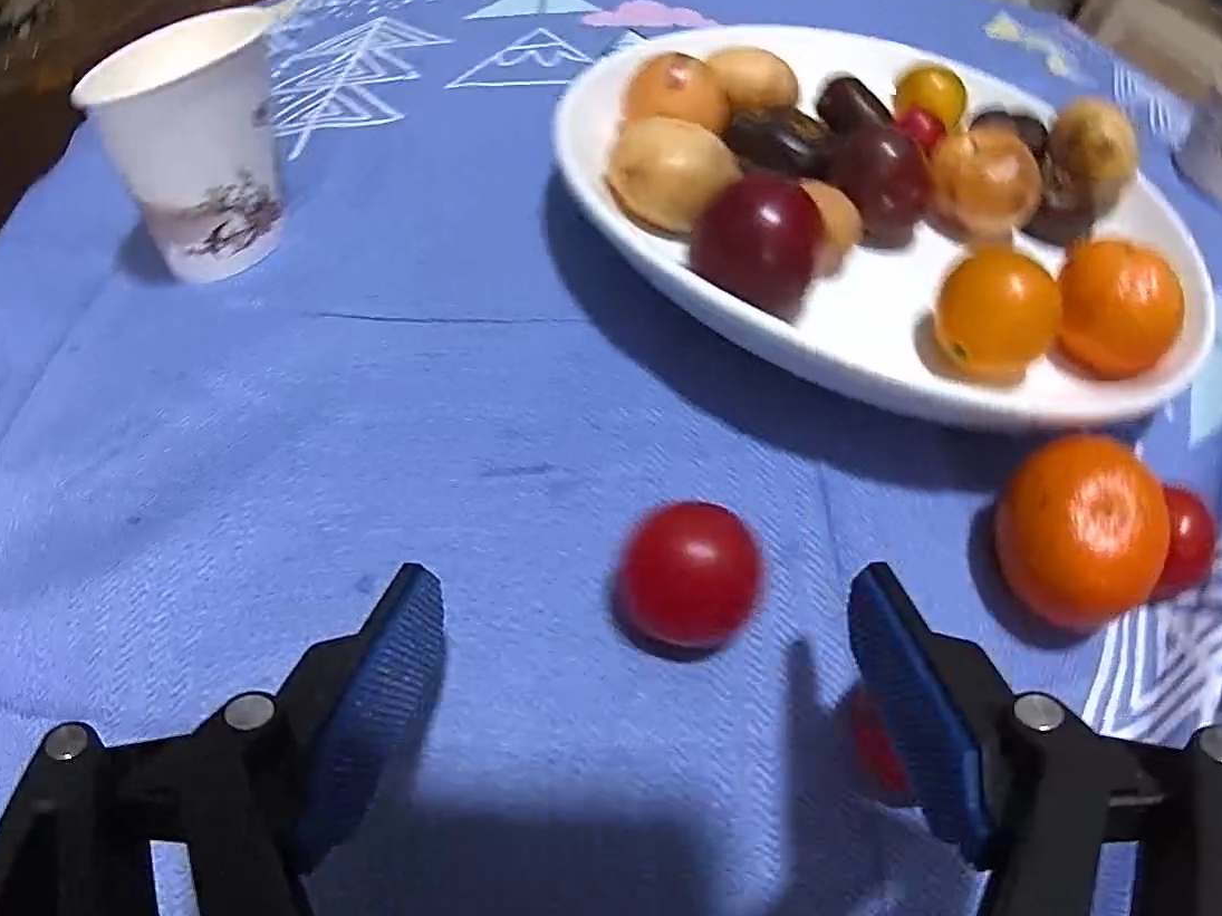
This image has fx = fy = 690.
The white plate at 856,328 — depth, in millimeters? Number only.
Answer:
198
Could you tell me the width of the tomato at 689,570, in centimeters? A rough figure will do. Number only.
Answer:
3
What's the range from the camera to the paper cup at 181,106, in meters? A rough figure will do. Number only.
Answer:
0.16
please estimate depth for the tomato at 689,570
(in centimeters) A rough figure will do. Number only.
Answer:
12
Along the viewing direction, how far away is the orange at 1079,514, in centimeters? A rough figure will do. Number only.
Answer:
13
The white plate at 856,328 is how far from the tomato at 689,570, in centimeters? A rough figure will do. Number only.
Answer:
11
